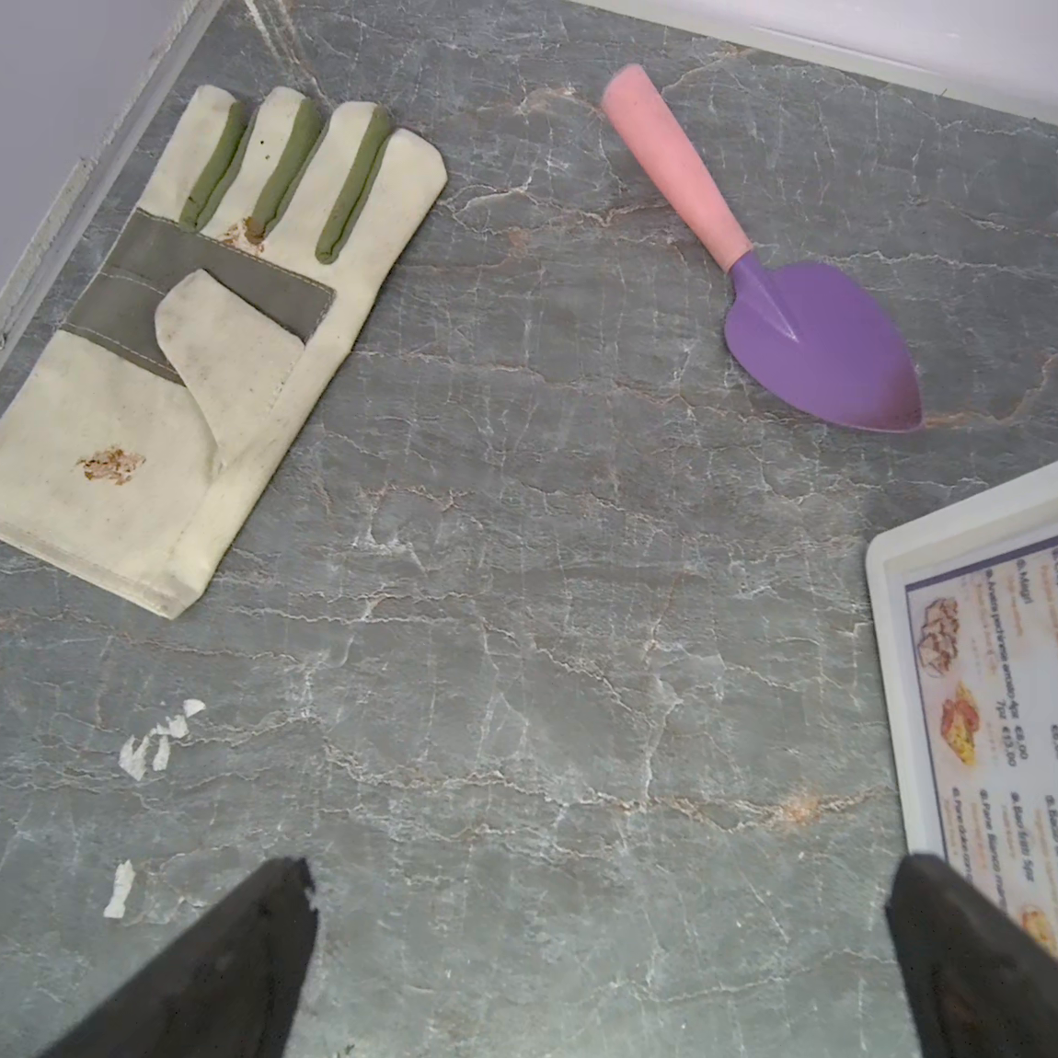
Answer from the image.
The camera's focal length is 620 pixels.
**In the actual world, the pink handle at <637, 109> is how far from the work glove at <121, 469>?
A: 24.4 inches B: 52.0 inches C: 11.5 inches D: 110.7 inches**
C

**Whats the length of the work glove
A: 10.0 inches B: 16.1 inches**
A

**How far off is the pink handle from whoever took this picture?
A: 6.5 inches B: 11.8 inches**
B

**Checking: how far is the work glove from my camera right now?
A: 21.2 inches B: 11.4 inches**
B

